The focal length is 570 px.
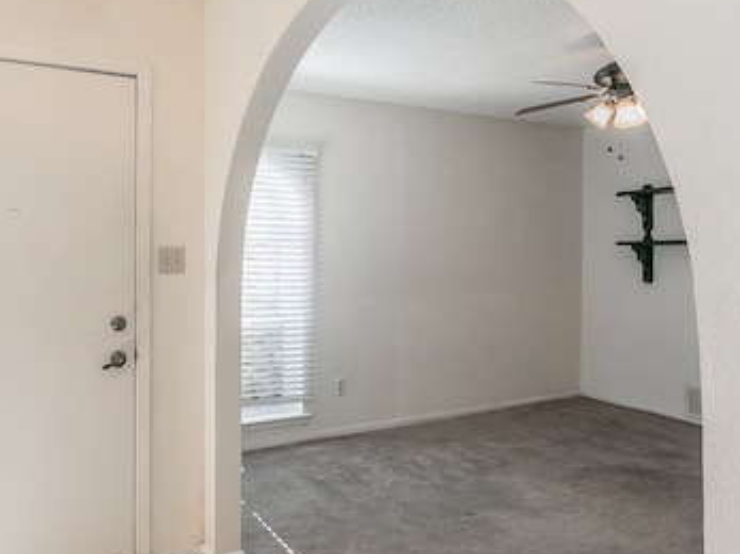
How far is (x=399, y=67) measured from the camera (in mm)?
3521

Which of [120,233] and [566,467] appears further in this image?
[566,467]

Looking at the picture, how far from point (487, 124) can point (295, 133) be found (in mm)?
1823

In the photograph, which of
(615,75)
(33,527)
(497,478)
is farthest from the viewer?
(497,478)

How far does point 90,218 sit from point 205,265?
52cm

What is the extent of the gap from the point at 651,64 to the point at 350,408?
3.64 m

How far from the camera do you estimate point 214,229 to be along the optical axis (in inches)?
90.8

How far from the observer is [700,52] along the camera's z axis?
84cm

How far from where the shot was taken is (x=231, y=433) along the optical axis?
237 centimetres

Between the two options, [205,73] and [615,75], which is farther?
[615,75]

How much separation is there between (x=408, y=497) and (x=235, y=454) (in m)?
1.20

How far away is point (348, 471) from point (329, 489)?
11.2 inches

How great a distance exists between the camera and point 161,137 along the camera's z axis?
2291mm

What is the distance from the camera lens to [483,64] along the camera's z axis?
356 centimetres

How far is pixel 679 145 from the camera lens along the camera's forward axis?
0.88 metres

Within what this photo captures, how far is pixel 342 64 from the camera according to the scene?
3.44 m

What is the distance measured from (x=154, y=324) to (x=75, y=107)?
94 cm

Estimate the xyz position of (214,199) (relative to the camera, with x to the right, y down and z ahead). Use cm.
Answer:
(-66, -33, 231)

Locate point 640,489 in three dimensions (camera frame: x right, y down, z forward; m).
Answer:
(1.45, 1.17, 3.55)

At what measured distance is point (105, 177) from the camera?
7.06 feet

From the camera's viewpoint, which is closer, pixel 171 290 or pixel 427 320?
pixel 171 290

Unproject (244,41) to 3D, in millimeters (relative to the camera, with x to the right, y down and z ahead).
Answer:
(-484, -890, 2067)

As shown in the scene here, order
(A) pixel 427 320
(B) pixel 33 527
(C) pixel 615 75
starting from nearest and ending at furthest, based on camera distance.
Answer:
(B) pixel 33 527 < (C) pixel 615 75 < (A) pixel 427 320
